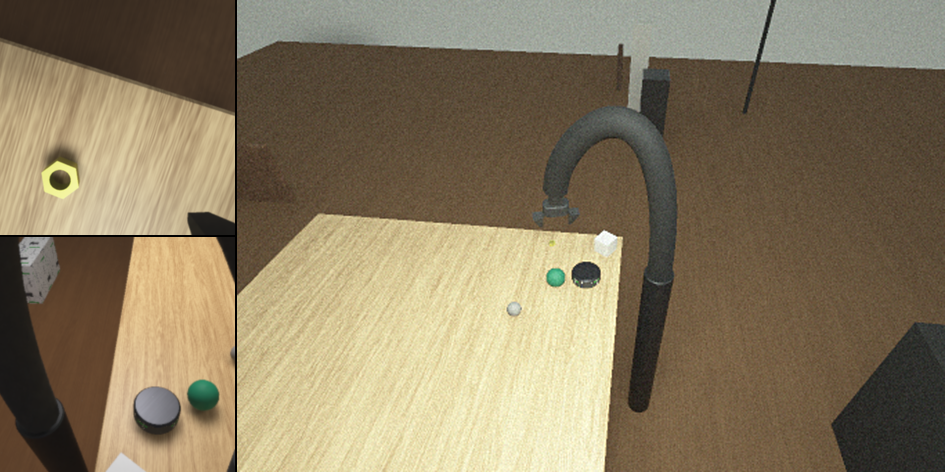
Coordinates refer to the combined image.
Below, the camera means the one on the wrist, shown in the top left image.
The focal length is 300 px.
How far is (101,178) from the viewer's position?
179 millimetres

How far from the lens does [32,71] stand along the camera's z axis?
0.169 m

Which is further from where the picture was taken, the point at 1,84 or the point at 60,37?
the point at 60,37

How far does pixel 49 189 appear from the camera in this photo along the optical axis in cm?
16.9

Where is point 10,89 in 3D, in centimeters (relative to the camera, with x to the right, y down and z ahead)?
(-6.1, -1.6, 17.0)

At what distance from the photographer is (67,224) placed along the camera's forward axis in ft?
0.600

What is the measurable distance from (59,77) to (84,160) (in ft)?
0.166

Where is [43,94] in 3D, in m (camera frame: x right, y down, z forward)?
(-0.043, -0.013, 0.171)

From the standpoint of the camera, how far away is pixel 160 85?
919 millimetres

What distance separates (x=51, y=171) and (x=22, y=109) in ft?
0.128

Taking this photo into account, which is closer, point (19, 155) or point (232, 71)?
point (19, 155)

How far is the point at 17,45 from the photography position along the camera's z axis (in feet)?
0.551

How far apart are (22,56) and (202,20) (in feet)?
2.727

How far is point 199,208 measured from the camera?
184 millimetres

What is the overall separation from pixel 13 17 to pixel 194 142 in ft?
2.767

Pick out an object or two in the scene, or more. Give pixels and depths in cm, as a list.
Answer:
- nut (56,186): 17.3 cm

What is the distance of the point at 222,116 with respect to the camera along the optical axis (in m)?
0.176
